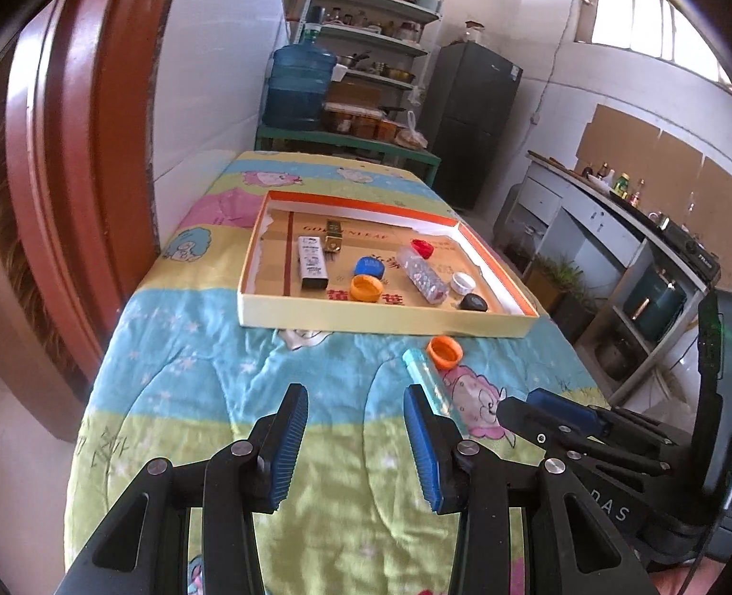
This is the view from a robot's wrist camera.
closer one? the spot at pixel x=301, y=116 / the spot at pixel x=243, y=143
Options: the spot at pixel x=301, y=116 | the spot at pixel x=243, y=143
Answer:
the spot at pixel x=243, y=143
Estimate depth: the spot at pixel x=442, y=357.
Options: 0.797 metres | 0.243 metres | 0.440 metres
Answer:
0.243 metres
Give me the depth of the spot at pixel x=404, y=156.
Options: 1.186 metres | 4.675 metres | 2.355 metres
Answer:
1.186 metres
